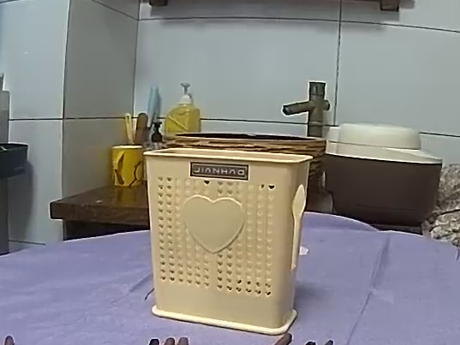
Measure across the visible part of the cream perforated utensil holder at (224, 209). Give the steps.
Physical span ~ 13.5 cm
Opposite edges: (151, 232), (299, 245)
Span in pixels = sqrt((299 - 151)**2 + (245 - 232)**2) = 149 px
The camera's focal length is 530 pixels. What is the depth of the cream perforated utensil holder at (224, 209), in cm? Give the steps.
Depth = focal length * physical span / span in pixels = 530 * 13.5 / 149 = 48.0 cm
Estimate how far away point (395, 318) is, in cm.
50.9
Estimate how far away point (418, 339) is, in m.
0.462
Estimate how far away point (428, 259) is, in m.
0.710
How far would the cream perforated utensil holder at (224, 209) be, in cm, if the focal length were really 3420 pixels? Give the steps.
Depth = focal length * physical span / span in pixels = 3420 * 13.5 / 149 = 309.9 cm
